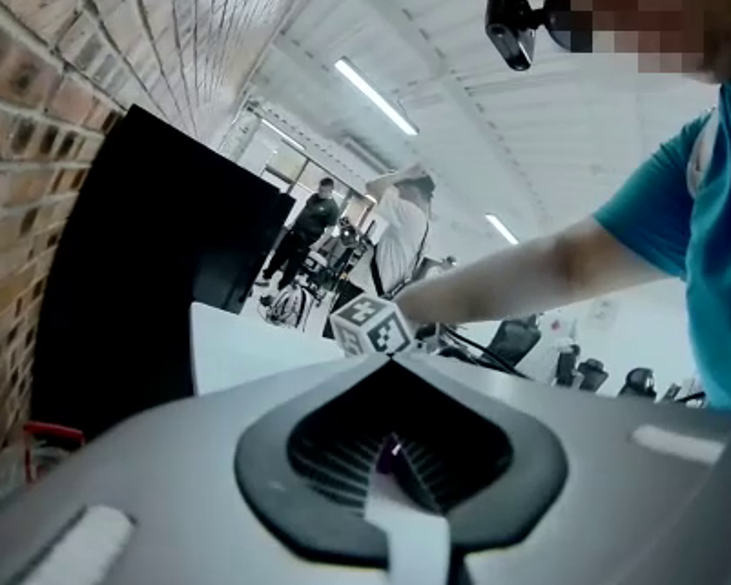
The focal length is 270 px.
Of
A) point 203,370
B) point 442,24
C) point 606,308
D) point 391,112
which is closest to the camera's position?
point 203,370

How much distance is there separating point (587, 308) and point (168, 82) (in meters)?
5.45

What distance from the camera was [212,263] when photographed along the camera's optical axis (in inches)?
21.88

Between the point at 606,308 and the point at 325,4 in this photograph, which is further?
the point at 606,308

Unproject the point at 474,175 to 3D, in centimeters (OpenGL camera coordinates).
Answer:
(168.7, 173.5, -375.0)

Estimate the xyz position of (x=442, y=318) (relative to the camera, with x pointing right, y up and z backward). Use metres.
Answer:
(0.104, -0.037, -0.378)

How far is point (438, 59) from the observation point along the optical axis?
183.9cm

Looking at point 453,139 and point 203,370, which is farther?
point 453,139

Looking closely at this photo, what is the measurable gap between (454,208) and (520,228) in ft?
3.98

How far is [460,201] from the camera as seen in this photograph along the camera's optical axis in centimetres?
457.8

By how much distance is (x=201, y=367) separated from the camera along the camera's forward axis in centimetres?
39.7

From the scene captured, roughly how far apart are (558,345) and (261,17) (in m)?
4.43

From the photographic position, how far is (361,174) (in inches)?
193.19

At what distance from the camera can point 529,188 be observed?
3315mm

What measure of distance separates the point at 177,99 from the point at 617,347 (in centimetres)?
533.5

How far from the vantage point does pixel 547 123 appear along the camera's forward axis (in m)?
1.99

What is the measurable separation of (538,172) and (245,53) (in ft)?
11.14

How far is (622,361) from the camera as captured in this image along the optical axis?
10.445ft

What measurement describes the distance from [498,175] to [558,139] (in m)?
1.30

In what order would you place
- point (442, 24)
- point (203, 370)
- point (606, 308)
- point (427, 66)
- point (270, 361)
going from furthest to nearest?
1. point (606, 308)
2. point (427, 66)
3. point (442, 24)
4. point (270, 361)
5. point (203, 370)

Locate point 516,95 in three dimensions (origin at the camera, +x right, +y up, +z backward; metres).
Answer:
(1.394, 1.728, -1.864)

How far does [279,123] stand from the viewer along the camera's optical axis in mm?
4794
